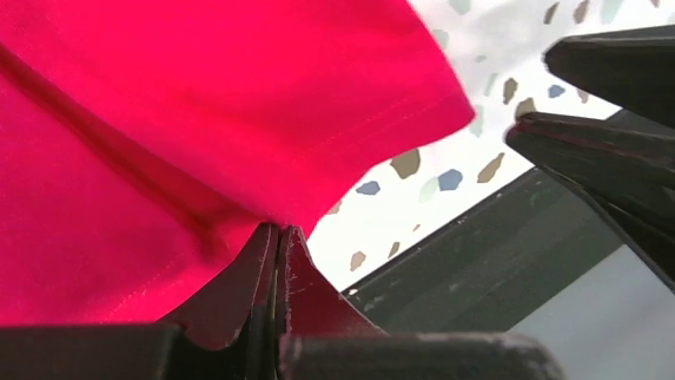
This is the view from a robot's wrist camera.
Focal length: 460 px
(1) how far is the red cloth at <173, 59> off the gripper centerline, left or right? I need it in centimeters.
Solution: left: 3.0
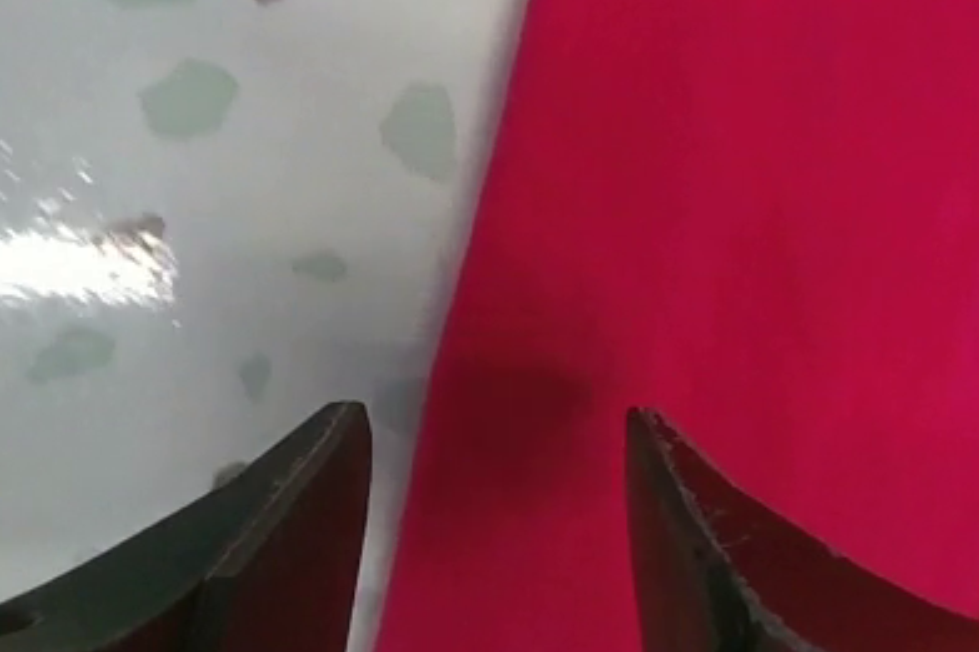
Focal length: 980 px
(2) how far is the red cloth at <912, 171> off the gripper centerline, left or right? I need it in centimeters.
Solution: right: 7.2
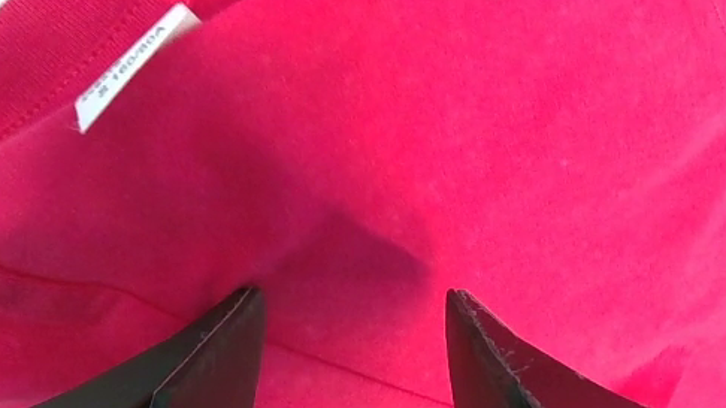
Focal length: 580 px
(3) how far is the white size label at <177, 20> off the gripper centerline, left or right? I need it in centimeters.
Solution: left: 3.5
